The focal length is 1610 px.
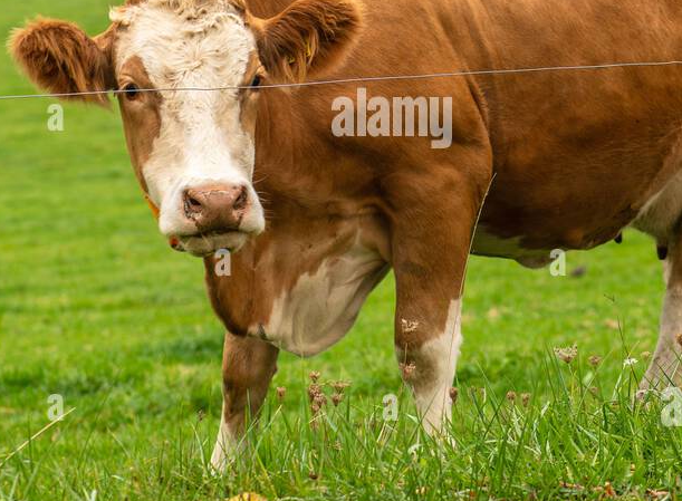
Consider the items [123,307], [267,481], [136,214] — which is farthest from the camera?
[136,214]

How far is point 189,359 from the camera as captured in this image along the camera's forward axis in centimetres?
1262

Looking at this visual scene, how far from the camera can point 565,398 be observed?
5.59 metres

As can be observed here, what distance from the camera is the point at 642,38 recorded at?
264 inches

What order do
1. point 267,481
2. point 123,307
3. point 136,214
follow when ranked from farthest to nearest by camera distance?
point 136,214
point 123,307
point 267,481

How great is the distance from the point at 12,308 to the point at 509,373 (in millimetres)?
8441

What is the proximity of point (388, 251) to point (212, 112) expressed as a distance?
1.08 m

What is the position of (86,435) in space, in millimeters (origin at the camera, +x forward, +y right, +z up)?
(8780, -1372, -997)

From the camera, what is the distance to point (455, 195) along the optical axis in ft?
19.2

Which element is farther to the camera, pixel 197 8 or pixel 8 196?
pixel 8 196

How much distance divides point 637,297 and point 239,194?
9861 mm

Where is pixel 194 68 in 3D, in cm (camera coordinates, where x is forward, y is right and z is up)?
(534, -49, 61)

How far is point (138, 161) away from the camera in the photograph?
5544 millimetres

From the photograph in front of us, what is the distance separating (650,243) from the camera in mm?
19396

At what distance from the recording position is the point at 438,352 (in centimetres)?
593

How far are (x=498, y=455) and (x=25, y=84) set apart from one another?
35.2m

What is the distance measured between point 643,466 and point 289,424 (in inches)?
49.2

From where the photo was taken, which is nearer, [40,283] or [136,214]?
[40,283]

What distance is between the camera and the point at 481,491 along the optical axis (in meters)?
4.95

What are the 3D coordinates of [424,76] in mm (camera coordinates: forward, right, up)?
(5848, 306, 636)

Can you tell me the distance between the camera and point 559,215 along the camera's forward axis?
21.9 feet

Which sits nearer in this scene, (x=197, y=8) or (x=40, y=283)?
(x=197, y=8)

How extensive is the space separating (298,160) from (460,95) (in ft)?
2.13
